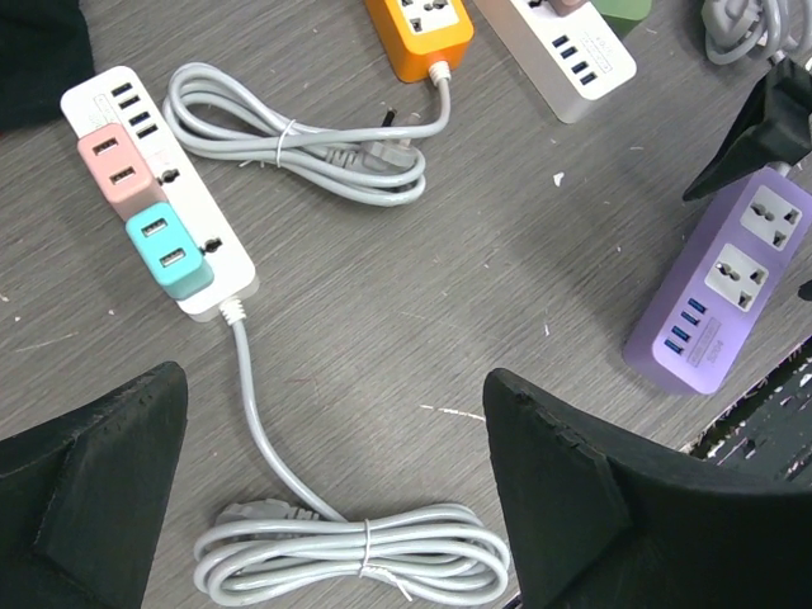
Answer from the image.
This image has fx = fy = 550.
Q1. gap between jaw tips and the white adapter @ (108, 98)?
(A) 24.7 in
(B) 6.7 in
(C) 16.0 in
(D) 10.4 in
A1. D

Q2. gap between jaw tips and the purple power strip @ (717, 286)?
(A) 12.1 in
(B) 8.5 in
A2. A

